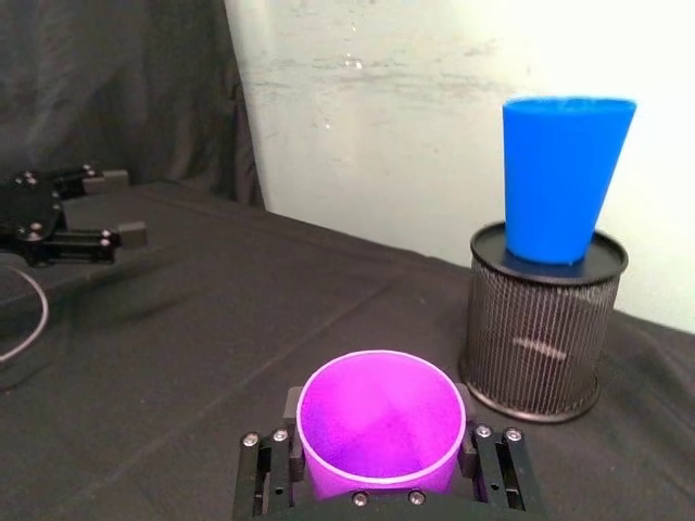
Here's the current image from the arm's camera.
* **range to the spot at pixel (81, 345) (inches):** 14
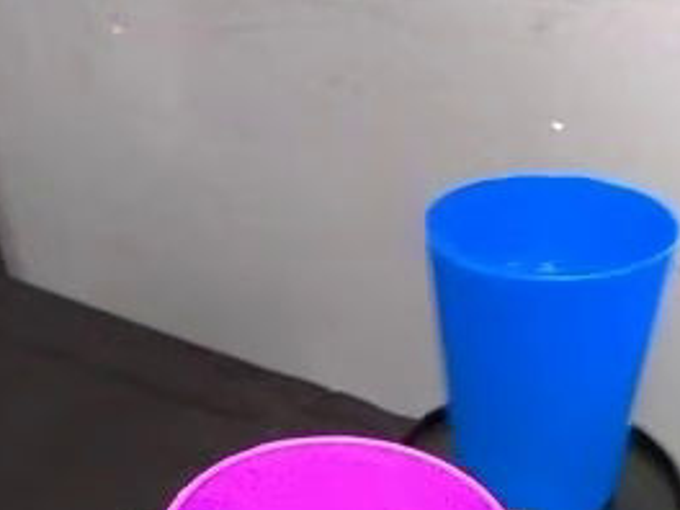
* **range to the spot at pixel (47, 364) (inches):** 21
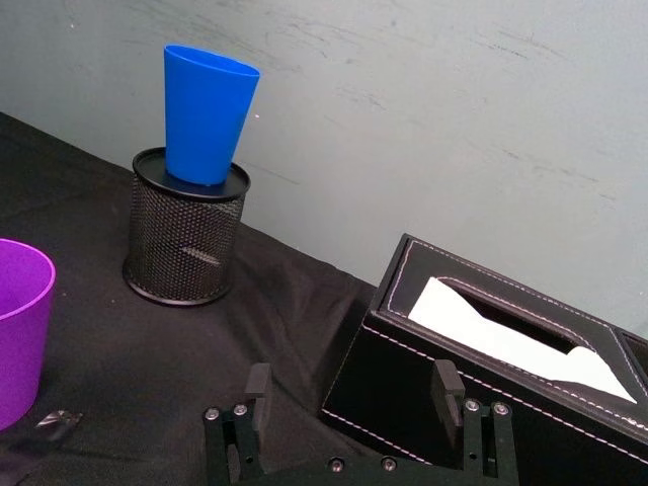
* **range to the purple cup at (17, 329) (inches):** 6
